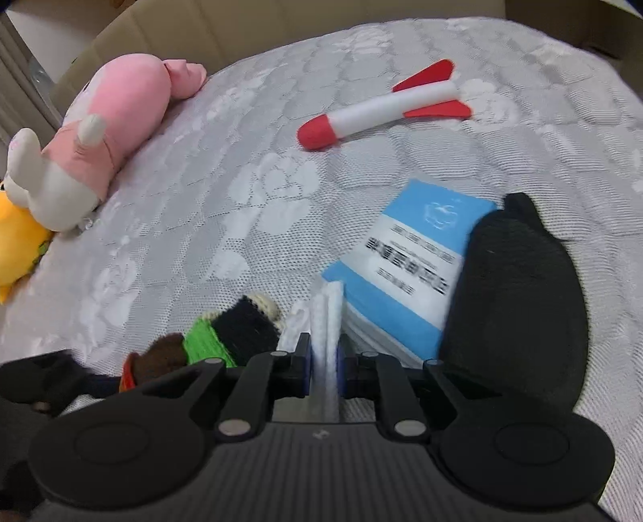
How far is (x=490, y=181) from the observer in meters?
0.205

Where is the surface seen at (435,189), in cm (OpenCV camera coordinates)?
(6.7, -5.0, 16.4)

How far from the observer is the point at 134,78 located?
0.379 meters

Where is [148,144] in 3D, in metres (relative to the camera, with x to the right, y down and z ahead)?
(-0.346, -0.257, 0.483)

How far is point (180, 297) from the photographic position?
0.251 metres

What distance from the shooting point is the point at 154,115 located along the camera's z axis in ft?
1.519

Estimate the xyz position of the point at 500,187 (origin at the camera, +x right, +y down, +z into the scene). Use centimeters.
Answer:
(14.0, -6.8, 20.0)

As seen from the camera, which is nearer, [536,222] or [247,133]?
[536,222]

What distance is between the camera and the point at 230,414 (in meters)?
0.060

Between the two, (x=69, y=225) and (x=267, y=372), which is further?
(x=69, y=225)

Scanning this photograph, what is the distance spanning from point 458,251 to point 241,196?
0.734 ft

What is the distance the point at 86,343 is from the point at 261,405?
34.4cm

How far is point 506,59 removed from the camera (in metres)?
0.285

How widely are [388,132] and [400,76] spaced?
142 mm

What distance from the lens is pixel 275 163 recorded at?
29.8 cm

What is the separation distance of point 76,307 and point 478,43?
0.735m

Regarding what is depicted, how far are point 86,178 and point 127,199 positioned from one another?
0.328 feet

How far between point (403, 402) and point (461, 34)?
59.1 cm

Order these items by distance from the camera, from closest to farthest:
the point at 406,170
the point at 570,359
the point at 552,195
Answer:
1. the point at 570,359
2. the point at 552,195
3. the point at 406,170

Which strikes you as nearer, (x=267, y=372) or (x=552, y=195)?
(x=267, y=372)

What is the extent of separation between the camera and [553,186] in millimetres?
182

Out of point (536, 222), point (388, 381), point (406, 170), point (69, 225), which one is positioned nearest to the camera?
point (388, 381)

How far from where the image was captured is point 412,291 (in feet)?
0.451
